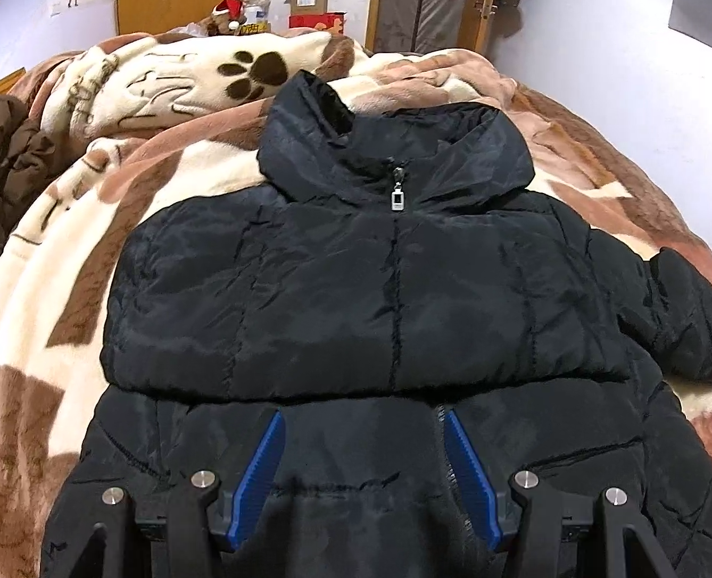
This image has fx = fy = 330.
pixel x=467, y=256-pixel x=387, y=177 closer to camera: Pixel x=467, y=256.
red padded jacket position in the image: No red padded jacket visible.
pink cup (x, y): Pink cup not found.
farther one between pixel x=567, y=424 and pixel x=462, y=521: Pixel x=567, y=424.
